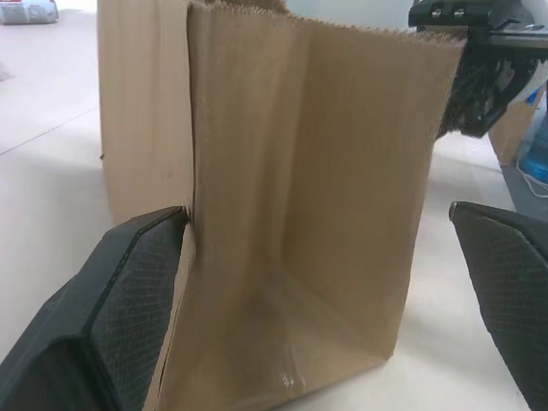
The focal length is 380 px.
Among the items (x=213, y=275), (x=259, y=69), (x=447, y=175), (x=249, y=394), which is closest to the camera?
(x=259, y=69)

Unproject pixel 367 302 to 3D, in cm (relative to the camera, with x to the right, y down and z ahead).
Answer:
(3.5, 3.7, 14.3)

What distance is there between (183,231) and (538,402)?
3.30 inches

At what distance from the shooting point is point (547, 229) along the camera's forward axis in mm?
71

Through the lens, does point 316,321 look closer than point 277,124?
No

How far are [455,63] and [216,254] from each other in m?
0.085

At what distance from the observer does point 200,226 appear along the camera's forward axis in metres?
0.100

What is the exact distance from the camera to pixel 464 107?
0.176m

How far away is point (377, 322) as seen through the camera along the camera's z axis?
145 millimetres

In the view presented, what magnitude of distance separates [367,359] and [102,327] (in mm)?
126

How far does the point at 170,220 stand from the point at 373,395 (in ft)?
0.379

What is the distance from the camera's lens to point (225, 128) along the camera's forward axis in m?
0.090

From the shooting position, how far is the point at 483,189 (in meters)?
0.296

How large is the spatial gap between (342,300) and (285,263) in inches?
1.09

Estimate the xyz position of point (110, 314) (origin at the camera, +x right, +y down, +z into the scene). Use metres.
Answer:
(-0.026, 0.017, 0.061)

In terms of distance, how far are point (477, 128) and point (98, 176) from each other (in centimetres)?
24.4

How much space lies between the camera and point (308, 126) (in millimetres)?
116

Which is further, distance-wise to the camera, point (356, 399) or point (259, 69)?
point (356, 399)

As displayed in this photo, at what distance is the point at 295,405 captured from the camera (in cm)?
14.6

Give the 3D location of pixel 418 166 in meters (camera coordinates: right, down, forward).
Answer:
(0.044, -0.012, 0.115)

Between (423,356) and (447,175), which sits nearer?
(423,356)

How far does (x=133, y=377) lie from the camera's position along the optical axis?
67 mm

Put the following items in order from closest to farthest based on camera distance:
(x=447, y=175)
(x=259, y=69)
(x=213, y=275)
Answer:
(x=259, y=69) → (x=213, y=275) → (x=447, y=175)
